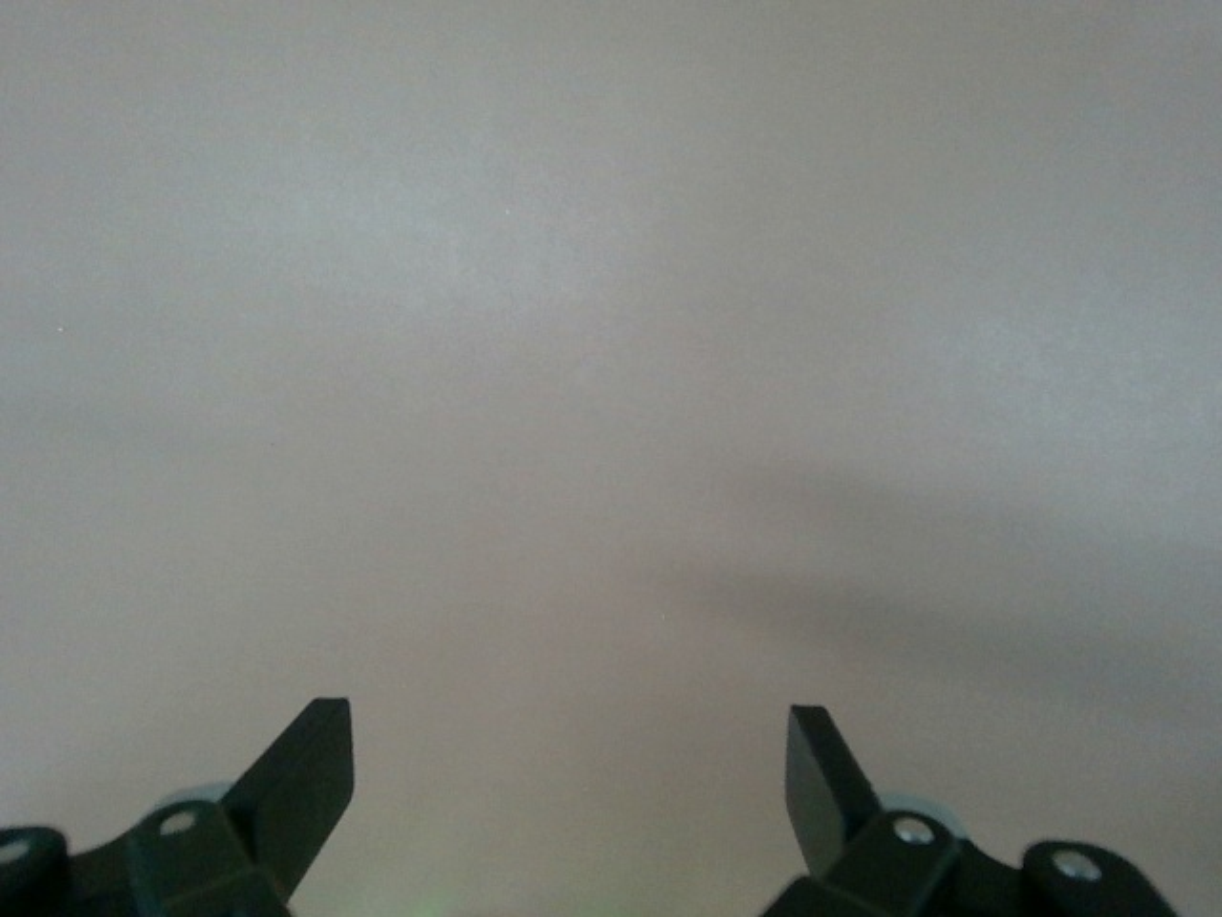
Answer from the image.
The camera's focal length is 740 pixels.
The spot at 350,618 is 0.000m above the table.
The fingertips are 0.450m off the table.
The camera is 0.603m above the table.
